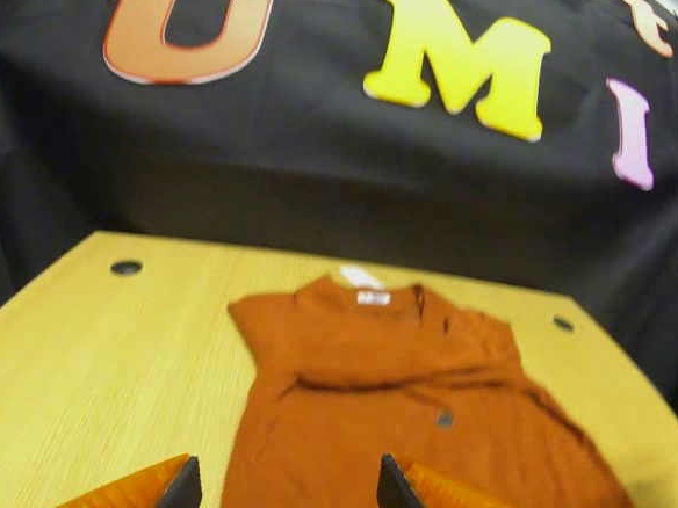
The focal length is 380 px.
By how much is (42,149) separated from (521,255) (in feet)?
3.33

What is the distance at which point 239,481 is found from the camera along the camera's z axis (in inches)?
8.74

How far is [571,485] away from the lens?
0.24 metres

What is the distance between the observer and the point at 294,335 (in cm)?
41.5

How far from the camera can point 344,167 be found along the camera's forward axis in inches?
24.51

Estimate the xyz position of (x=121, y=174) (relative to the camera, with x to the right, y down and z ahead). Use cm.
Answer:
(-39.4, -18.4, 59.3)

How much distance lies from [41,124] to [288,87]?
48.2 centimetres

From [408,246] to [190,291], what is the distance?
419 millimetres

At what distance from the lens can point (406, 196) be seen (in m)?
0.66

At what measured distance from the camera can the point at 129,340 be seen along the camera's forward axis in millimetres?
366

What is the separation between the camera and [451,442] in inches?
11.92

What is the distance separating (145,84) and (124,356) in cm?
50.3

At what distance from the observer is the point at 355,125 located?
23.13 inches

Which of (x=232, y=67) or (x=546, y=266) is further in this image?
(x=546, y=266)

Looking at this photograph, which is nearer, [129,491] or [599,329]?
[129,491]

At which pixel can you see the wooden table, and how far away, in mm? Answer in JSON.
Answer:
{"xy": [71, 372], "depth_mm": 289}

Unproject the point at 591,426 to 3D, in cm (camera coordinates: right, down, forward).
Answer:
(34.6, 23.5, 35.7)

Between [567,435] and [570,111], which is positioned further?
[570,111]

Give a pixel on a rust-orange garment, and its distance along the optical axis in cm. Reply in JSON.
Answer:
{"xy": [373, 432], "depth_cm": 30.0}
